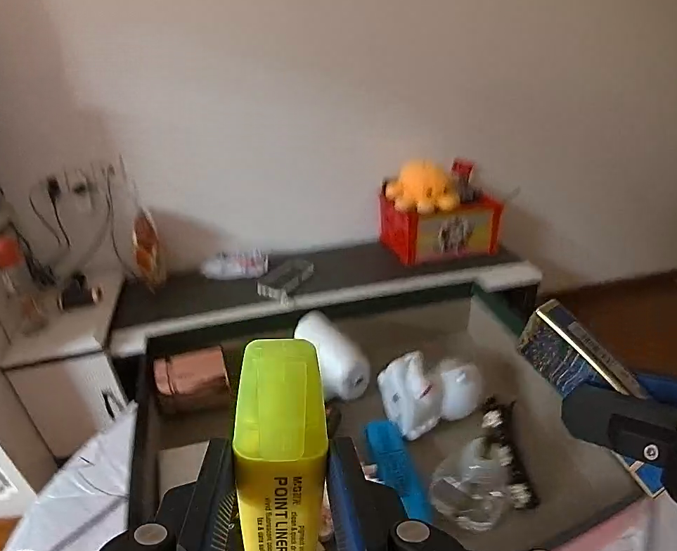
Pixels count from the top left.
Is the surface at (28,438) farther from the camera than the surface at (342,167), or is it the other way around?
the surface at (342,167)
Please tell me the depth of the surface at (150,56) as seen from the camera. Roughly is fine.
approximately 0.95 m
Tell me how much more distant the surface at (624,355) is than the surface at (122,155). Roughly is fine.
approximately 0.41 m
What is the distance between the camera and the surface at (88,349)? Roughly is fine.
approximately 0.84 m
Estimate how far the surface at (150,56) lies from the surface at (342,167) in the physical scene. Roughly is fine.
approximately 0.62 m
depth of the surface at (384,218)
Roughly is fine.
approximately 1.30 m
